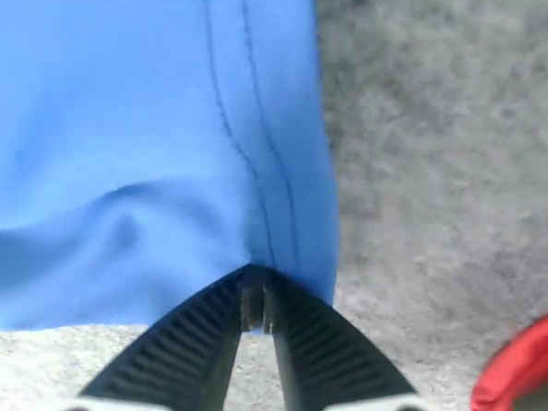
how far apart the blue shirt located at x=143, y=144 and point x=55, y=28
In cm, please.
3.0 centimetres
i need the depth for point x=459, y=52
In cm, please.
8.2 centimetres
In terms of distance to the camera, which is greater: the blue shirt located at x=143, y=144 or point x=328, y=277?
Point x=328, y=277
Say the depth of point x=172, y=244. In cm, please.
12.4 centimetres
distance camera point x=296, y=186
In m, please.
0.106 metres
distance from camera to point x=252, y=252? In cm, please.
12.3 centimetres
